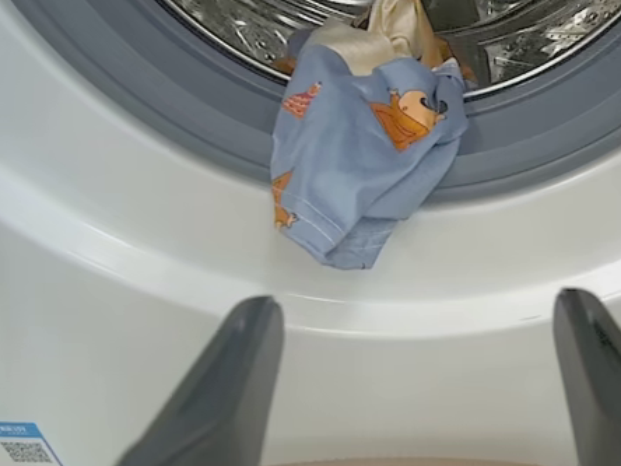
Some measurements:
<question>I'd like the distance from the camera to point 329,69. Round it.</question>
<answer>about 32 cm</answer>
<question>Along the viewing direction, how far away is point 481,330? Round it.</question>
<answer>about 35 cm</answer>
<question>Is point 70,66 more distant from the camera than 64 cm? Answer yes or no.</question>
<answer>no</answer>
